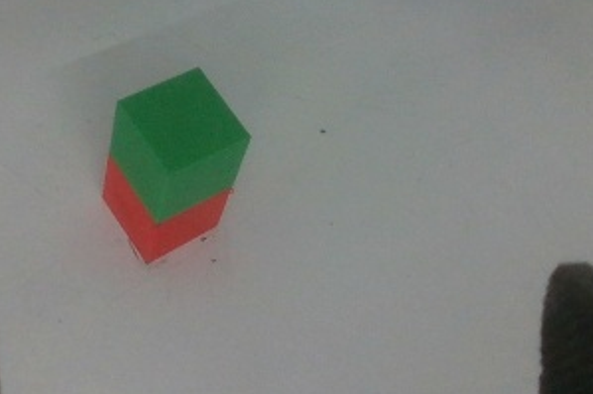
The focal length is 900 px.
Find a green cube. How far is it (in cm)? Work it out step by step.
Pixel: (179, 141)
Edges: (151, 87), (205, 198)
Apparent size = sqrt((205 - 151)**2 + (198 - 87)**2) = 123 px
Actual size ~ 6.6 cm
Depth = focal length * actual size / apparent size = 900 * 6.6 / 123 = 48.3 cm
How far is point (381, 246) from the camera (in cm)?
55.3
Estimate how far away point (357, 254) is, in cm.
54.6
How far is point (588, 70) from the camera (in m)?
0.677
